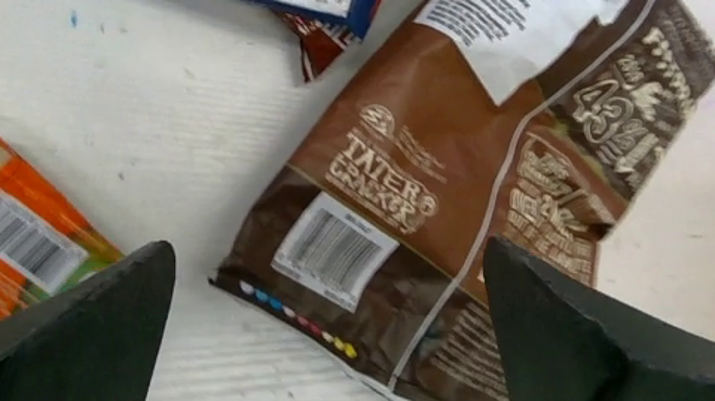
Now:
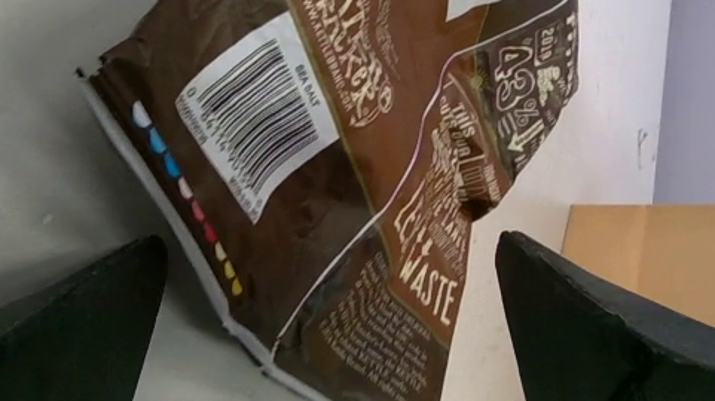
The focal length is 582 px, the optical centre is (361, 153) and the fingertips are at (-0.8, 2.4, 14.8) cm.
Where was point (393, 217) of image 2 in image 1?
[474, 275]
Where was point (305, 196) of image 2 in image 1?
[391, 283]
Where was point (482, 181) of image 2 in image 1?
[590, 210]
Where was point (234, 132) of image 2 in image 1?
[318, 265]
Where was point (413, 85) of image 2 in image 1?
[467, 174]
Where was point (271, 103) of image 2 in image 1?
[336, 240]
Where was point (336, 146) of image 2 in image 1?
[400, 248]
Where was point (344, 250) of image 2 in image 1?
[433, 309]
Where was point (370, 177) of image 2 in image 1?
[438, 257]
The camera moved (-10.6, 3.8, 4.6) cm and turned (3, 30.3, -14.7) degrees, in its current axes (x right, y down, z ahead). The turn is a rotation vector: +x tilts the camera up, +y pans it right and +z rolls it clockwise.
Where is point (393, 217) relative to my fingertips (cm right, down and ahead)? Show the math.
Match in image 1: (474, 275)
Lens distortion: small
Without the rotation = (474, 275) rotated by (-3, -30.3, 14.7) degrees = (117, 300)
Disparity in x = 117 − 393 = -276 px
Pixels from centre = 117 − 361 = -244 px
Depth = (focal length × move right − pixels from centre × move ahead) ÷ disparity = (582 × (-10.6) − (-244) × 4.6) ÷ (-276) = (-6169.2 − (-1122.4)) ÷ (-276) = -5046.8 ÷ (-276) = 18.3 cm
Right of the camera = (x − centre x) × depth ÷ focal length = (393 − 361) × 18.3 ÷ 582 = 1.0 cm
Down from the camera = (y − centre y) × depth ÷ focal length = (217 − 153) × 18.3 ÷ 582 = 2.0 cm
Offset = (right, down, depth) − fingertips = (1.0, 2.0, 18.3) − (-0.8, 2.4, 14.8) = (1.8, -0.4, 3.5) cm
Is that point where the fingertips would close? no
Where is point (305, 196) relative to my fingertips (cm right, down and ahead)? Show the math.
Match in image 1: (391, 283)
Lens distortion: small
Without the rotation = (391, 283) rotated by (-3, -30.3, 14.7) degrees = (15, 296)
Disparity in x = 15 − 305 = -290 px
Pixels from centre = 15 − 361 = -346 px
Depth = (focal length × move right − pixels from centre × move ahead) ÷ disparity = (582 × (-10.6) − (-346) × 4.6) ÷ (-290) = (-6169.2 − (-1591.6)) ÷ (-290) = -4577.6 ÷ (-290) = 15.8 cm
Right of the camera = (x − centre x) × depth ÷ focal length = (305 − 361) × 15.8 ÷ 582 = -1.5 cm
Down from the camera = (y − centre y) × depth ÷ focal length = (196 − 153) × 15.8 ÷ 582 = 1.2 cm
Offset = (right, down, depth) − fingertips = (-1.5, 1.2, 15.8) − (-0.8, 2.4, 14.8) = (-0.7, -1.2, 1.0) cm
Is that point where the fingertips would close? no
